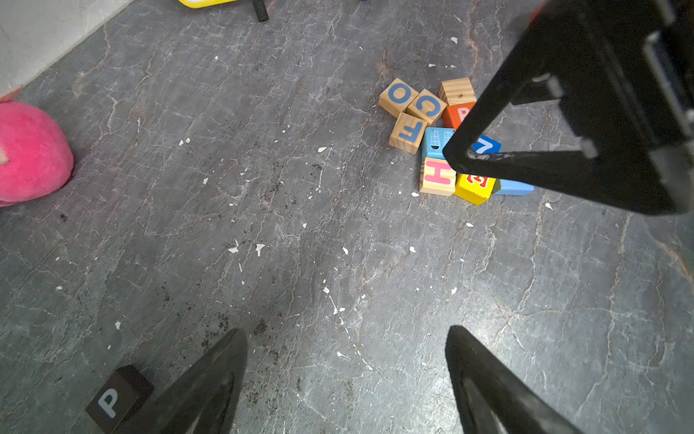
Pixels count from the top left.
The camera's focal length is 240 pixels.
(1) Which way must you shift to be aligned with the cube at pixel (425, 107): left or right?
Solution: right
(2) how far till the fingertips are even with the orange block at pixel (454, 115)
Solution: about 19.7cm
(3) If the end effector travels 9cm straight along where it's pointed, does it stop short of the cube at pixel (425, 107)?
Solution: yes
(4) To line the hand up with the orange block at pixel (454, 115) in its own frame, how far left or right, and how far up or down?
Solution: 10.9cm to the right, 5.5cm up
